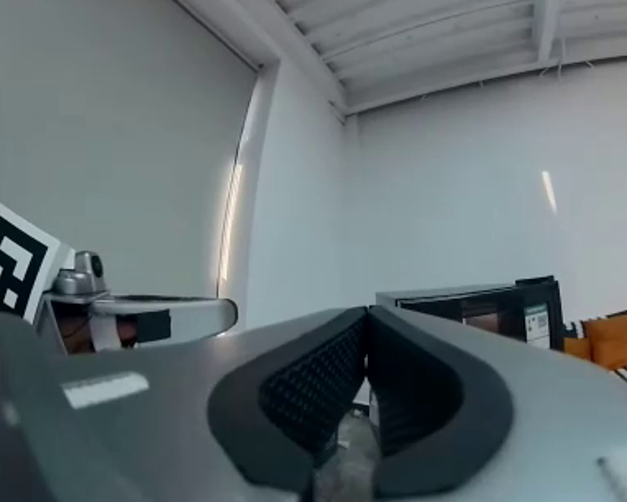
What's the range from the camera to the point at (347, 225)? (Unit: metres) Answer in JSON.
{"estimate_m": 2.19}

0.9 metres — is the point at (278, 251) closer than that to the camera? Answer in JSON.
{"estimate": false}

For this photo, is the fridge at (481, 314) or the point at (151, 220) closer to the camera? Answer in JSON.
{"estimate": "fridge at (481, 314)"}

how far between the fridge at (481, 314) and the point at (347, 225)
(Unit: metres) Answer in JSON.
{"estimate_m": 1.79}

